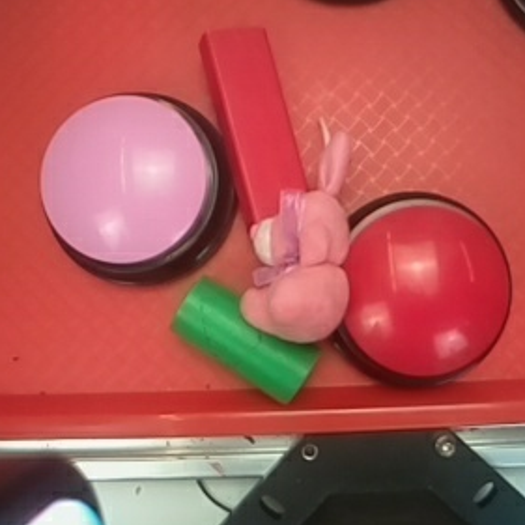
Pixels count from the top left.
Would a small pan to the right move the red button located at (423, 288) closer to the edge of the picture?

no

To bring the pink button located at (127, 180) toward the pink plush bunny, should the gripper drag it leftward in the image?

no

If the red button located at (423, 288) were shoved sideways into the pink plush bunny, which side of the red button located at (423, 288) would take the hit, right or left, as the camera sees it?

left

If the image were flipped only top to bottom, which side of the green cylinder located at (245, 340) would the pink button located at (127, 180) be on, right or left?

left

A scanner reads this picture one horizontal line at a time, beginning with the top line. Which of the red button located at (423, 288) or the pink button located at (127, 180) does it reach first?

the pink button

